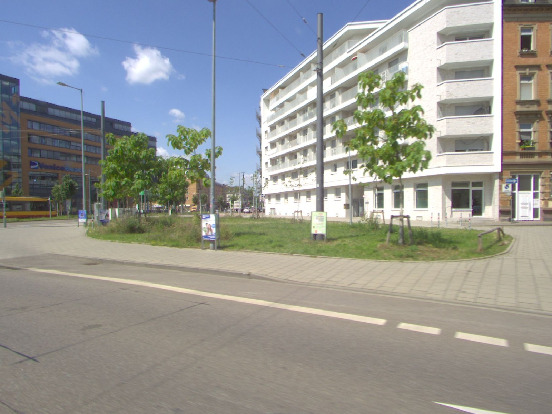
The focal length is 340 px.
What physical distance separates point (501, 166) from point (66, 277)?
96.2 feet

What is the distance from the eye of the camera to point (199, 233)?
1392cm

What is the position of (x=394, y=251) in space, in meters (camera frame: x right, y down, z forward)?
(3.78, 1.38, 10.80)

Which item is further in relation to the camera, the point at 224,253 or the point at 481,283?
the point at 224,253

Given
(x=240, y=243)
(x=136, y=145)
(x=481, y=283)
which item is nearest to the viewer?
(x=481, y=283)

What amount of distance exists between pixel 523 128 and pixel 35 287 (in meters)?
32.5

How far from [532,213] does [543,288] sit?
1004 inches

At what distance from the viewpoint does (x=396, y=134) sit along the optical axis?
1084 centimetres

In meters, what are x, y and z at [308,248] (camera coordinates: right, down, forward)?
(1.17, 1.43, 12.05)

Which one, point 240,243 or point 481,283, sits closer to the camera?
point 481,283

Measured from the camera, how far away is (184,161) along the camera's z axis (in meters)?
16.2

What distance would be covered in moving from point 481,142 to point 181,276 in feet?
92.8

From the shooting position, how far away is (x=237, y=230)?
65.8ft

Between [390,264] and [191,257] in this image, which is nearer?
[390,264]

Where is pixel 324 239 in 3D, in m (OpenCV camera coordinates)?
(1.97, 1.31, 13.88)

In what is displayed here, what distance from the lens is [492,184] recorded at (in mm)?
27530

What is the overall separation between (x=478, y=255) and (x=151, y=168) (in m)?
17.8

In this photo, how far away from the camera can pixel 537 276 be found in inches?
282

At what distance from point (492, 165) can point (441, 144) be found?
411cm

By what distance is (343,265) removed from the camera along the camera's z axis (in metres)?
9.07

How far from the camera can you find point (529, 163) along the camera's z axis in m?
26.4

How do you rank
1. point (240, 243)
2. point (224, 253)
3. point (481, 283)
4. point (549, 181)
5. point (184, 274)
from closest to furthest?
point (481, 283) → point (184, 274) → point (224, 253) → point (240, 243) → point (549, 181)

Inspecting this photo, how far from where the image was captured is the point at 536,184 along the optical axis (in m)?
27.3
